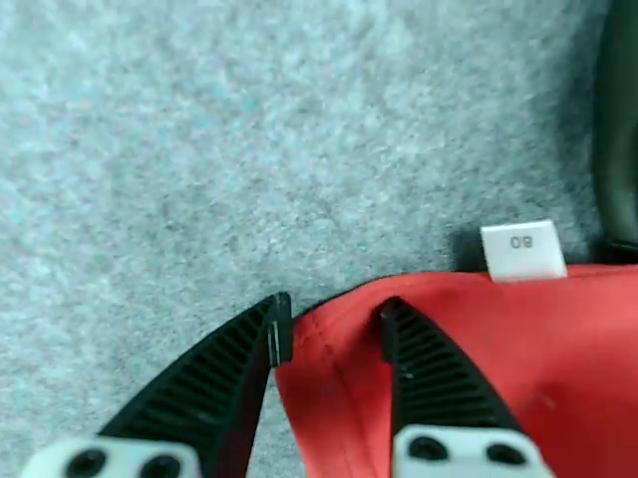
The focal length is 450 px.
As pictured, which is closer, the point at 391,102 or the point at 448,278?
the point at 391,102

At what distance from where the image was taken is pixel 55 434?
0.138 m

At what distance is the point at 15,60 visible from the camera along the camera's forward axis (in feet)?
0.271

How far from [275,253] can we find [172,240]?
0.023m

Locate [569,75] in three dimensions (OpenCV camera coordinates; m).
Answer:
(0.049, -0.030, 0.085)

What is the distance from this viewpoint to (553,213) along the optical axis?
10.1 cm

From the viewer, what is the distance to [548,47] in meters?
0.083

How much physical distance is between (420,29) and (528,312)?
2.86 inches

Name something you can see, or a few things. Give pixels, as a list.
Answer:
- red shirt [518, 369]

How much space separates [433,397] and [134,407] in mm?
57

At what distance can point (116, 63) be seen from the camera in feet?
0.273

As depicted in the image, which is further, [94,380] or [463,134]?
[94,380]

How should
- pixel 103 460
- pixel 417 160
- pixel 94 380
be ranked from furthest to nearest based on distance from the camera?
1. pixel 94 380
2. pixel 417 160
3. pixel 103 460

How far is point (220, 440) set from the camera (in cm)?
8.0

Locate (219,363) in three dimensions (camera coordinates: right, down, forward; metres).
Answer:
(-0.019, 0.028, 0.098)

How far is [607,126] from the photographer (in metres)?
0.090

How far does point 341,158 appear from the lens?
3.68 inches
